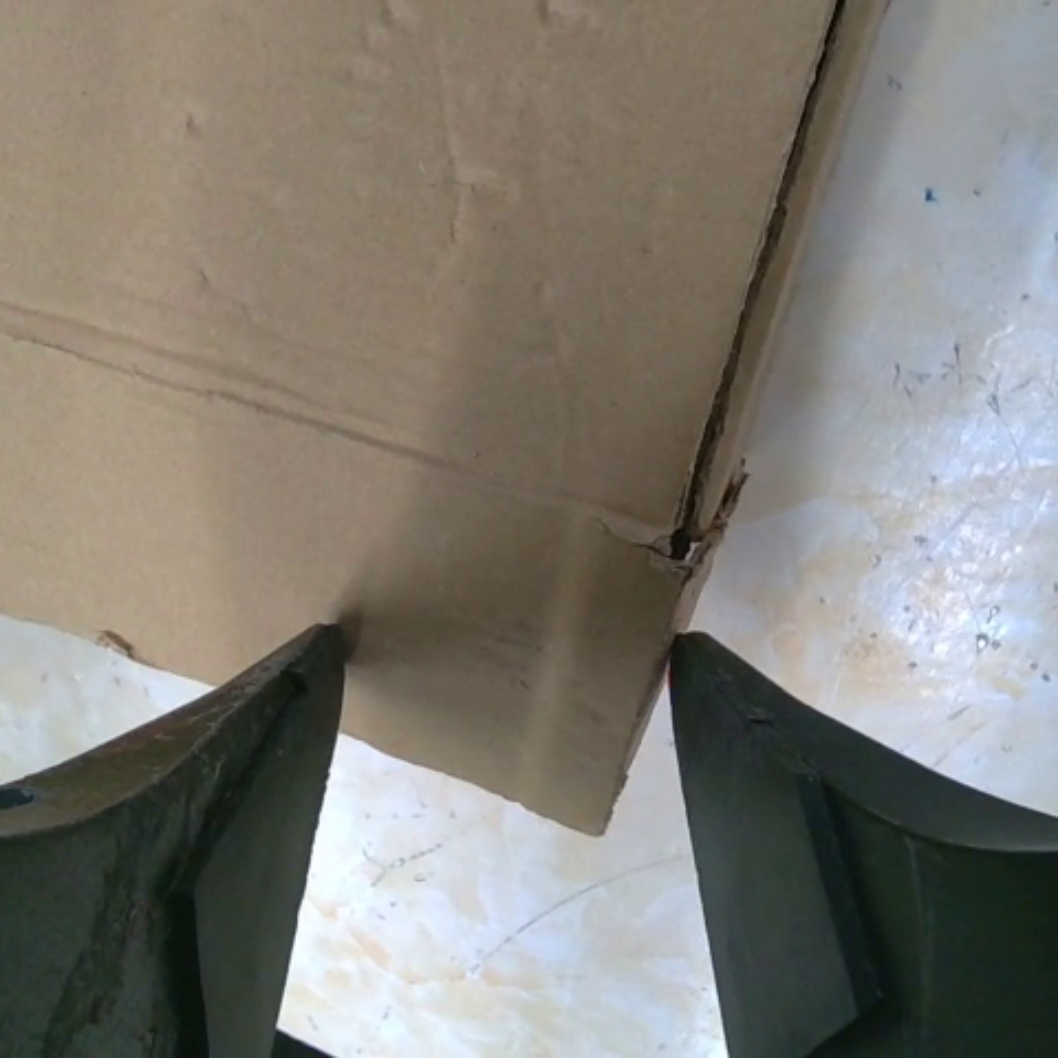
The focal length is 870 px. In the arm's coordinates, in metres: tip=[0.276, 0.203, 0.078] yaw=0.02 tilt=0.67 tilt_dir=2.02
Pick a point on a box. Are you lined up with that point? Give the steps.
Box: at (245, 320)
Spot straight below the gripper: (496, 653)
Error right in the picture ≈ -0.038 m
Error up in the picture ≈ 0.055 m
Picture right, in the arm's axes = (cos(yaw), sin(yaw)) = (cos(0.02), sin(0.02)) = (1.000, 0.020)
Picture up, in the arm's axes = (-sin(yaw), cos(yaw)) = (-0.020, 1.000)
Move = error right × picture right + error up × picture up = -0.038 × (1.000, 0.020) + 0.055 × (-0.020, 1.000) = (-0.039, 0.054) m
New position = tip + move = (0.276, 0.203) + (-0.039, 0.054) = (0.237, 0.257) m
Length of the move = √((-0.039)² + 0.054²) = 0.067 m
Lined up (within 0.02 m)? 0.067 ≥ 0.02, so no
